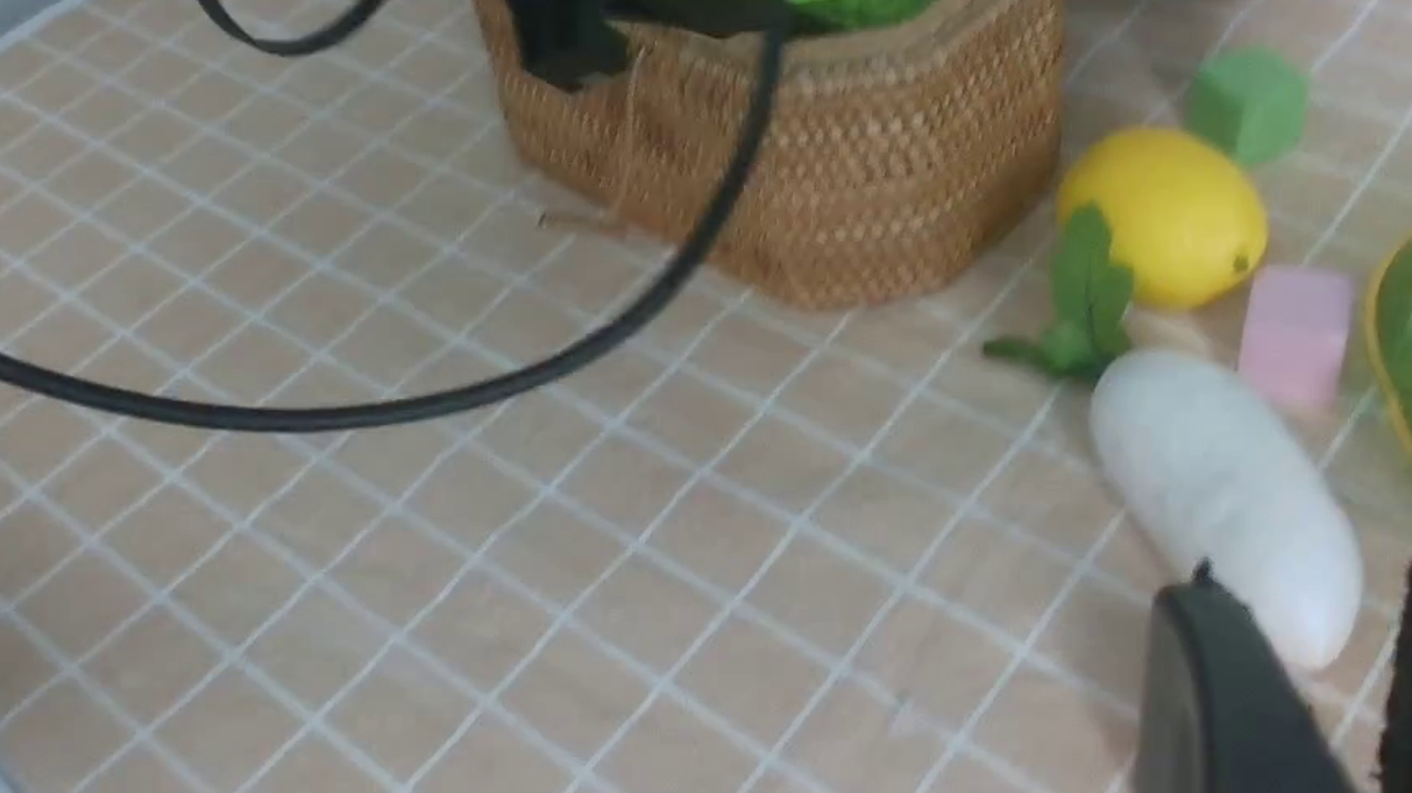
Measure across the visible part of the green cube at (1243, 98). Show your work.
True size: about 5.3 cm
Edges: (1200, 70), (1299, 136)
Apparent size = sqrt((1299 - 1200)^2 + (136 - 70)^2) = 119 px
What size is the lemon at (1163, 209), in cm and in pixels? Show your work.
True size: about 7.7 cm
Edges: (1099, 143), (1237, 284)
Apparent size = sqrt((1237 - 1099)^2 + (284 - 143)^2) = 197 px
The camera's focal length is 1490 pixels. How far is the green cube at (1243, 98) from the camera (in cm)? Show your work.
Distance from the camera = focal length * true size / apparent size = 1490 * 5.3 / 119 = 66.4 cm
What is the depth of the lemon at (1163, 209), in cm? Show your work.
Distance from the camera = focal length * true size / apparent size = 1490 * 7.7 / 197 = 58.2 cm
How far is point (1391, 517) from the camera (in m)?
0.522
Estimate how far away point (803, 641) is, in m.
0.523
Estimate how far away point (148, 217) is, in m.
0.768
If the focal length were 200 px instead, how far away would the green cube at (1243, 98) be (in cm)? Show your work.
Distance from the camera = focal length * true size / apparent size = 200 * 5.3 / 119 = 8.9 cm
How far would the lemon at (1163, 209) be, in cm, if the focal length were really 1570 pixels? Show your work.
Distance from the camera = focal length * true size / apparent size = 1570 * 7.7 / 197 = 61.4 cm
